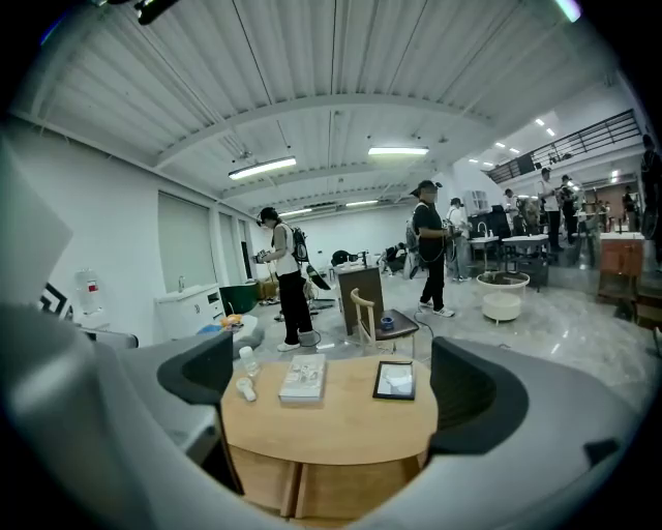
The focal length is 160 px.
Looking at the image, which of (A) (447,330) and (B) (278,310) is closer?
(A) (447,330)

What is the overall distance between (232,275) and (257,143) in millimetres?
3385

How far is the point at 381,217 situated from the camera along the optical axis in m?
4.79

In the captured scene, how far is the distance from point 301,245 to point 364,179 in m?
3.41

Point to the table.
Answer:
(340, 425)

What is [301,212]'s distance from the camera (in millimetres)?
4870

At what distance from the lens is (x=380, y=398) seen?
0.45 metres

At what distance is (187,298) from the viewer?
169.6 cm

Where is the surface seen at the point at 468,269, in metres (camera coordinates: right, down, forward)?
(2.870, 0.172, 2.607)

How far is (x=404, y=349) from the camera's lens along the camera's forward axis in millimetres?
1284

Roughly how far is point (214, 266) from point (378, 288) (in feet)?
12.10

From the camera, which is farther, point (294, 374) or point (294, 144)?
point (294, 144)

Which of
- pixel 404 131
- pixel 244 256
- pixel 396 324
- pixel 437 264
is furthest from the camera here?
pixel 244 256

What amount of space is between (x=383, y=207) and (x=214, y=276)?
5189 mm

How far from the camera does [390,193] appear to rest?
4566 millimetres

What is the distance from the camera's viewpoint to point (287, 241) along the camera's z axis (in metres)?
1.62

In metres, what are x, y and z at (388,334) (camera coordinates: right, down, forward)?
(0.387, 0.478, 0.929)

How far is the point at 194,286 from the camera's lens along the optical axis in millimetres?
2523
